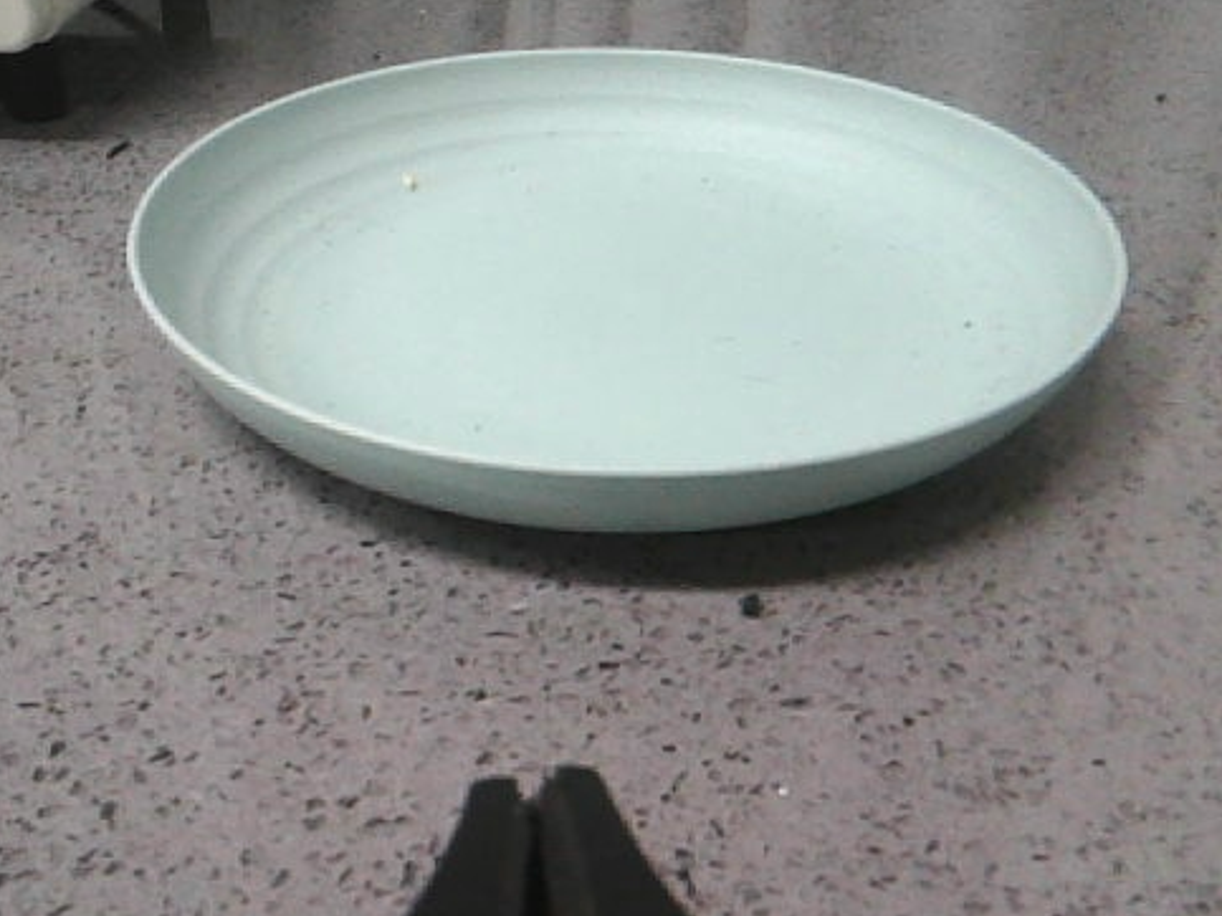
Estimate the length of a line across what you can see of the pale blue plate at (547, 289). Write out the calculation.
Physical size ≈ 18.3 cm
Edge pixels: (137, 290), (1122, 290)
Apparent size = 1122 - 137 = 985 px
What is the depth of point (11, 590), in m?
0.204
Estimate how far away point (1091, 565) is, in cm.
21.0
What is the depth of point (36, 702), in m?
0.184
